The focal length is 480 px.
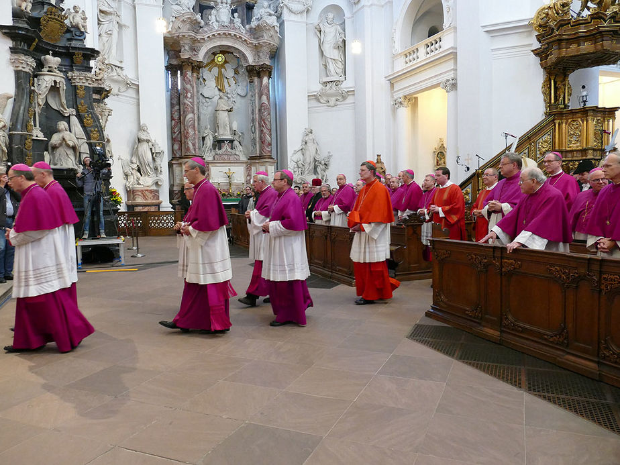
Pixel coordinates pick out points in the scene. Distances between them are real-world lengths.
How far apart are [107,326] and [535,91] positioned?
43.3 ft

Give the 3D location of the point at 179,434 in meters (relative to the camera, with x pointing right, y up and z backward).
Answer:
(-0.84, -1.30, -3.07)

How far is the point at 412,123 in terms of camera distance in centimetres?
1953

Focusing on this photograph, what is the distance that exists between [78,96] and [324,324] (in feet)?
29.5

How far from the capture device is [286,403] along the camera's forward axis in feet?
11.5

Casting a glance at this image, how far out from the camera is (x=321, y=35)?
21.0 meters

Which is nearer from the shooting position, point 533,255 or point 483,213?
point 533,255

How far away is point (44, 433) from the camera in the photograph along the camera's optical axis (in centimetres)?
312

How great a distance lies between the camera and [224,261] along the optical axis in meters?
5.23

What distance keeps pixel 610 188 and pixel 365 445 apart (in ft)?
10.6

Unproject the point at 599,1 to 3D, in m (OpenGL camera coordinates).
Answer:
(7.00, 5.60, -11.50)

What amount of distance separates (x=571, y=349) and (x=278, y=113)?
19.9 m

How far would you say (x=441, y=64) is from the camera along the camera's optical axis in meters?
16.2

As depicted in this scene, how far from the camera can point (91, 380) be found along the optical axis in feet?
13.2

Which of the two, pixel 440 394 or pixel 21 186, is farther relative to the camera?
pixel 21 186

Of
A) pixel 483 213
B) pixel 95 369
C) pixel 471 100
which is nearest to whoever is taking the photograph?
pixel 95 369

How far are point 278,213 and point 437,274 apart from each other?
202 cm

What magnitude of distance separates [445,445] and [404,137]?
17041 millimetres

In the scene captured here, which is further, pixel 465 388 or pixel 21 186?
pixel 21 186

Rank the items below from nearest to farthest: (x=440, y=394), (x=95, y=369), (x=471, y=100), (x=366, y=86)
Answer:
1. (x=440, y=394)
2. (x=95, y=369)
3. (x=471, y=100)
4. (x=366, y=86)

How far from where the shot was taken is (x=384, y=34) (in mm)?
19234

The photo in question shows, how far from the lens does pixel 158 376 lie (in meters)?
4.08

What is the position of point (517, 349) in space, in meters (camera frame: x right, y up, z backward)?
(1.98, -1.12, -4.55)
